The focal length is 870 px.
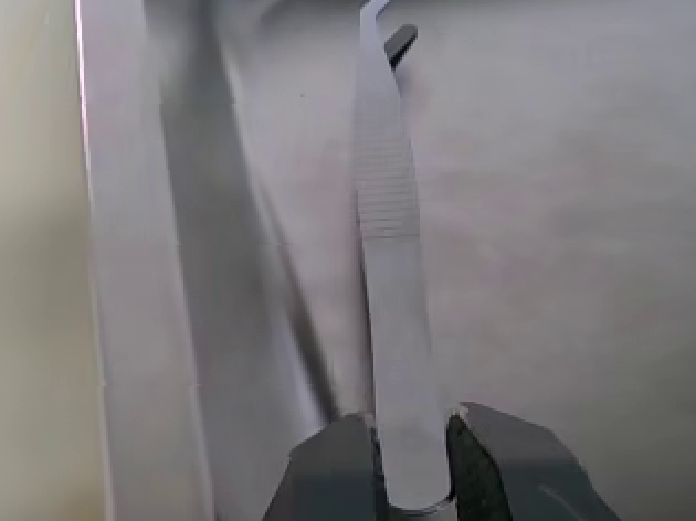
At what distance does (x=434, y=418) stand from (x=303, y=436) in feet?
0.069

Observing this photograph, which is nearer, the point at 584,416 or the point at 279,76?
the point at 584,416

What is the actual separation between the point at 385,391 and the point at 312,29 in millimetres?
86

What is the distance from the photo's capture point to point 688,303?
133mm

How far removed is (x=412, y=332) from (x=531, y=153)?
0.052 m

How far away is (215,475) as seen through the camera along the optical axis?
100 millimetres

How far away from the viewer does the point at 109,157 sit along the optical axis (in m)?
0.134

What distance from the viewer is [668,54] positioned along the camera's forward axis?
16.7 cm

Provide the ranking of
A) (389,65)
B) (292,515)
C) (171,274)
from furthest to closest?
(389,65) → (171,274) → (292,515)

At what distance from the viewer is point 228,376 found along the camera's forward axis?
0.115 m

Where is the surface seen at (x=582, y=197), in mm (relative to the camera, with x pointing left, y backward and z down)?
(-39, -147, -10)

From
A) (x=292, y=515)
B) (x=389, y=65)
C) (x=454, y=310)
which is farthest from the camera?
(x=389, y=65)

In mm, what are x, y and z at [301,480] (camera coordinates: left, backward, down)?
(4, -79, 20)

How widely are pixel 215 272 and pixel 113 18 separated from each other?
0.194ft

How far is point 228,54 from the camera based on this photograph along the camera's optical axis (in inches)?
6.47

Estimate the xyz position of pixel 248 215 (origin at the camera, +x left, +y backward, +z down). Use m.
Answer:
(0.016, -0.139, -0.007)

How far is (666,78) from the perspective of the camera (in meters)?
0.163

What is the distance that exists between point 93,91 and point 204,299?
4.6 centimetres

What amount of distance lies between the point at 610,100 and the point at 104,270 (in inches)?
3.77

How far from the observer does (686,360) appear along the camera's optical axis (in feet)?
0.416

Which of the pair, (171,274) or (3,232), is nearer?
(171,274)

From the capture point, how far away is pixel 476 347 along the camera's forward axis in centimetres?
12.8

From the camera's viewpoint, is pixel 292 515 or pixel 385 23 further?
pixel 385 23
